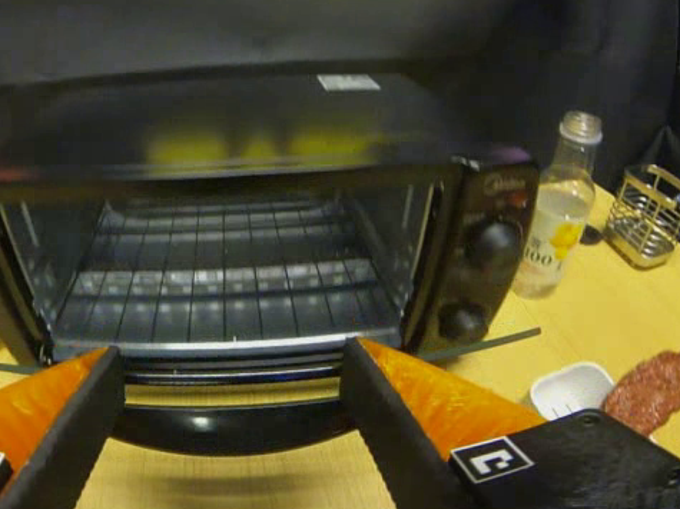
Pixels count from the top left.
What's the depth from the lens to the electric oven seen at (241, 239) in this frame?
39.9 centimetres.
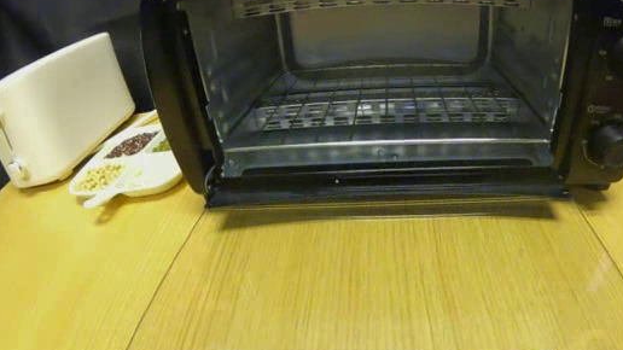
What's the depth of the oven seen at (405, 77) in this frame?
40.0 centimetres.
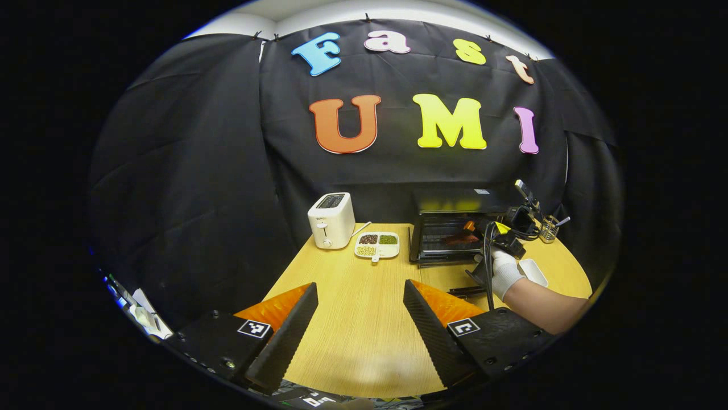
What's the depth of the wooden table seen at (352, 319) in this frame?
34.9 centimetres.
